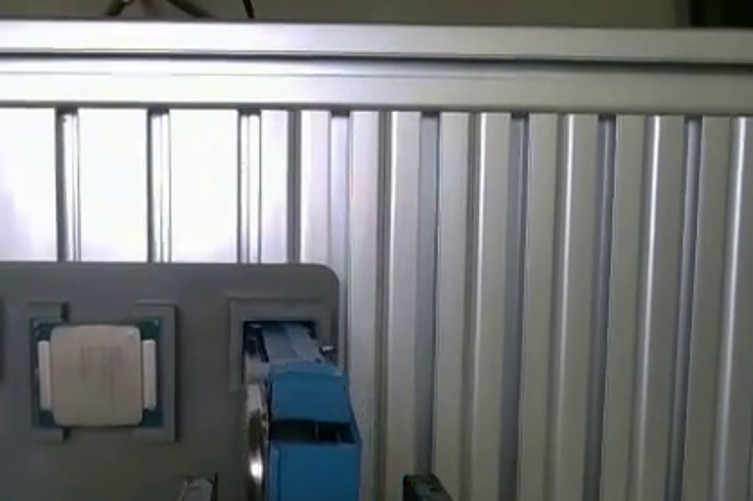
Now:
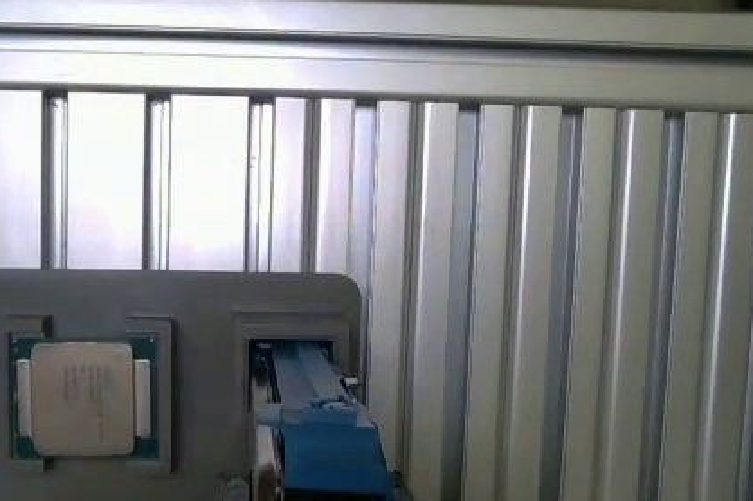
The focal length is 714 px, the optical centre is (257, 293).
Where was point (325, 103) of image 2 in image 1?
[304, 114]
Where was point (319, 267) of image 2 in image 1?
[303, 259]
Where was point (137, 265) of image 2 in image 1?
[143, 258]
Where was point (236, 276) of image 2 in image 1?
[230, 267]
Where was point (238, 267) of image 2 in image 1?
[232, 259]
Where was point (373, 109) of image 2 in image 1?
[347, 118]
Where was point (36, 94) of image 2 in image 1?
[50, 111]
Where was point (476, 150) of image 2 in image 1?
[438, 152]
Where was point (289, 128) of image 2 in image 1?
[273, 137]
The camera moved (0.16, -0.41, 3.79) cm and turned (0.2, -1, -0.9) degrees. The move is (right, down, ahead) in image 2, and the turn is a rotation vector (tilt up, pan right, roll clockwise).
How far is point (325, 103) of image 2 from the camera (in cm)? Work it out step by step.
Same point in image 1: (304, 114)
Lens distortion: small
With the camera's turn undone = (304, 114) rotated by (-0.2, 1, 0.9) degrees = (319, 117)
Shift in y = 117 - 103 = 14 px
Pixels from centre = 117 - 293 = -176 px
Depth = (focal length * move down - pixels from centre * move ahead) / shift = (714 * (-0.41) - (-176) * 3.79) / 14 = (-292.74 - (-667.04)) / 14 = 374.3 / 14 = 26.7 cm
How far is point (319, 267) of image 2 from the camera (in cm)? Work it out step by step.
Same point in image 1: (303, 259)
Lens distortion: small
With the camera's turn undone = (303, 259) rotated by (-0.2, 1, 0.9) degrees = (316, 262)
Shift in y = 262 - 267 = -5 px, too small to triangulate
Depth: about 27.5 cm
